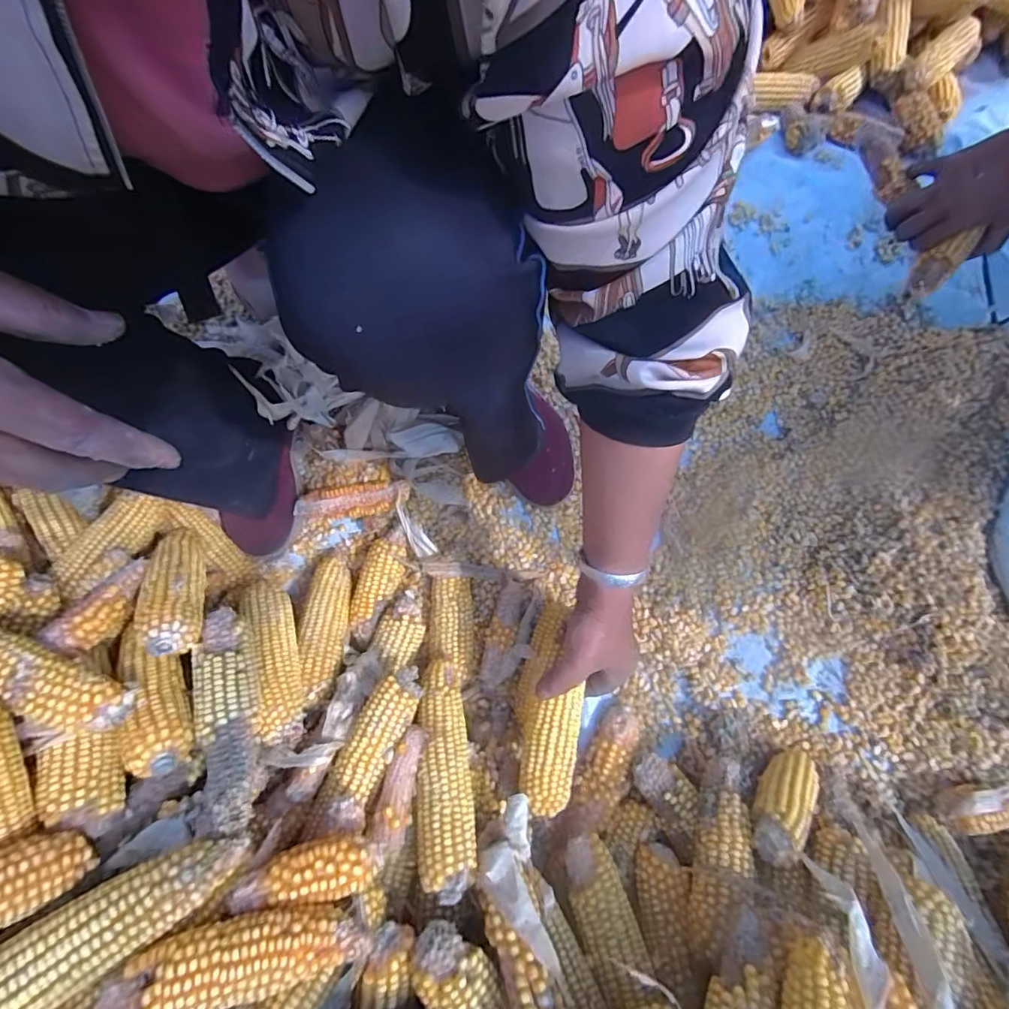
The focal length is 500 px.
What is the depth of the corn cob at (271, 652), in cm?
47.9
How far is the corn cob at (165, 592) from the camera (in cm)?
48.6
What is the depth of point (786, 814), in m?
0.446
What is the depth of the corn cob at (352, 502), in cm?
62.5
